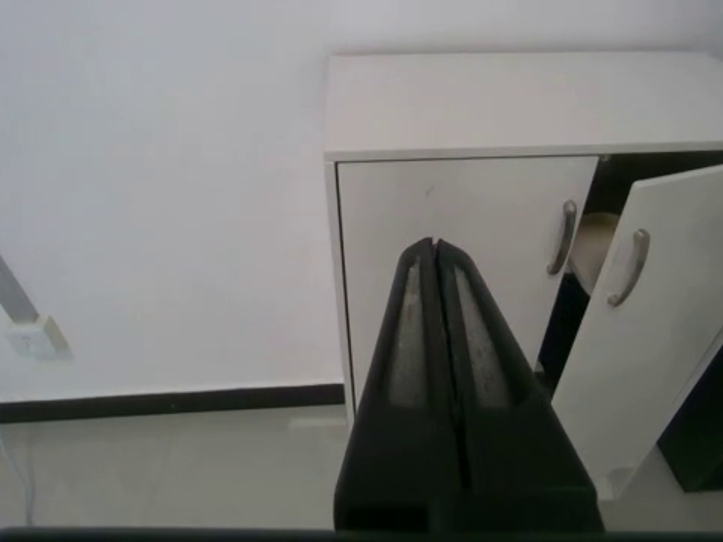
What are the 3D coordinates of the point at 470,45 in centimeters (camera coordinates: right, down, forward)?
(15.5, -32.0, 69.3)

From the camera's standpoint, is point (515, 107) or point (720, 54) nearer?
point (515, 107)

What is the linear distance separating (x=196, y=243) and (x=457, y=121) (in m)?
0.561

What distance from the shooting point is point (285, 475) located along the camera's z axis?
109.0 cm

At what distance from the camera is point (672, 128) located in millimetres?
482

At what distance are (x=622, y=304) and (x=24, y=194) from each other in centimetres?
90.3

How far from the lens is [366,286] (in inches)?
21.90

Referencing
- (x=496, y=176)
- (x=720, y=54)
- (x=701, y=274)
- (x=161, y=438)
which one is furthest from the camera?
(x=161, y=438)

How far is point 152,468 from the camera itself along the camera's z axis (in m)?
1.111

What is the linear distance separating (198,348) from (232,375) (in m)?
0.112

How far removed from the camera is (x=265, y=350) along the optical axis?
108.7 cm

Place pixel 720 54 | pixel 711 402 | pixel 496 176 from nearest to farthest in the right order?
pixel 496 176 → pixel 720 54 → pixel 711 402

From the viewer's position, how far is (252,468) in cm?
110.3

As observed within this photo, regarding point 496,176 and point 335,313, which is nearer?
point 496,176

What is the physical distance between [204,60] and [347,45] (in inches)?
7.80

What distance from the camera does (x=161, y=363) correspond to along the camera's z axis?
43.19 inches

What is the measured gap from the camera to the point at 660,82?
0.589 m

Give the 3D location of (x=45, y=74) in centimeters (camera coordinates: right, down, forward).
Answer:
(-42.9, -26.8, 70.1)

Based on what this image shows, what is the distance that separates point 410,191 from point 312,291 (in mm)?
532

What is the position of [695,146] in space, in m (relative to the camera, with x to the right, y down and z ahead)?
(0.331, -0.123, 0.466)

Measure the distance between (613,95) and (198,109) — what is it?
562 mm

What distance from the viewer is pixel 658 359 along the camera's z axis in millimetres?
687

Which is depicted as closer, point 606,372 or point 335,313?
point 606,372
